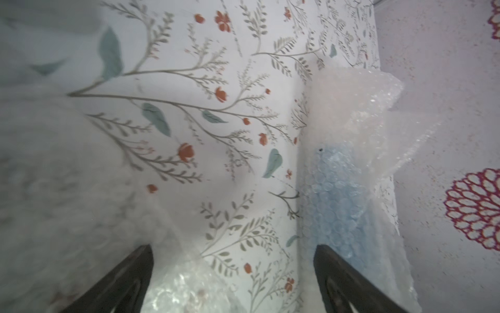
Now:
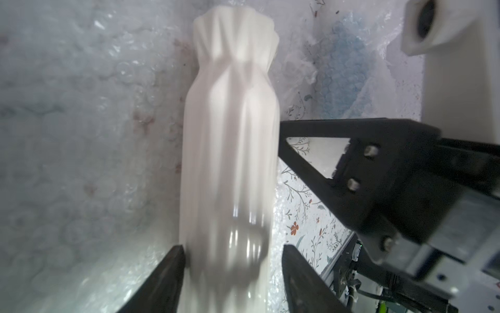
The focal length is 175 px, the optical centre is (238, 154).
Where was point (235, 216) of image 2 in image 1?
moved
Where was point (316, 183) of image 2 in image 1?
moved
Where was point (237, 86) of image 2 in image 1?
moved
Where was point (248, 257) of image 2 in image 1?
moved
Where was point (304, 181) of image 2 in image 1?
moved
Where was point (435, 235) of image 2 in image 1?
out of view
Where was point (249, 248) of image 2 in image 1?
moved
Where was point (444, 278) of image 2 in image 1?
out of view
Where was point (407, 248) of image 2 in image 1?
out of view
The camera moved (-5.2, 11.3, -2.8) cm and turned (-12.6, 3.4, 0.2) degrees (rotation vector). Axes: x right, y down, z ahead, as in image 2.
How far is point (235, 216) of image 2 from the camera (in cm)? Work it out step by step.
Same point in image 1: it moved, so can't triangulate
Estimated depth ≈ 8.5 cm
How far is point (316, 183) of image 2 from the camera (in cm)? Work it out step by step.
Same point in image 1: it moved, so can't triangulate
Estimated depth ≈ 12.1 cm
